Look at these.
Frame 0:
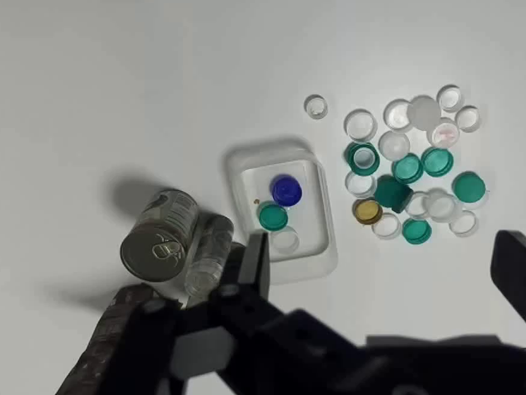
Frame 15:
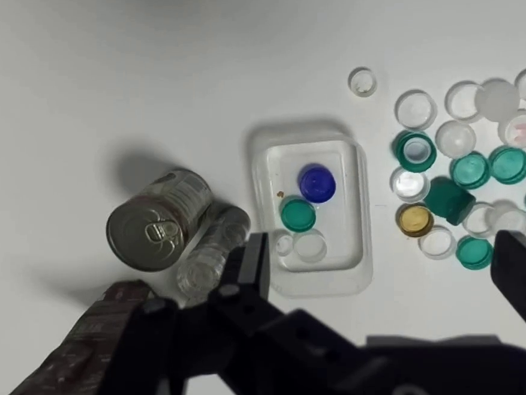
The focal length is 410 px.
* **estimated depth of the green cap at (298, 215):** 47.0cm
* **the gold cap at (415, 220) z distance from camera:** 45.9cm
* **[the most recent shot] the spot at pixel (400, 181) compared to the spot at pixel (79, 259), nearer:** the spot at pixel (400, 181)
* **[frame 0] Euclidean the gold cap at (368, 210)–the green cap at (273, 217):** 13.4cm
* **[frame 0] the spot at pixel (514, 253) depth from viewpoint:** 13.7cm
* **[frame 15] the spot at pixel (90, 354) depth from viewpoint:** 46.1cm
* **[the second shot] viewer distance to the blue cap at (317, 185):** 45.7cm
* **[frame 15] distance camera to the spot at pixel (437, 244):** 46.6cm
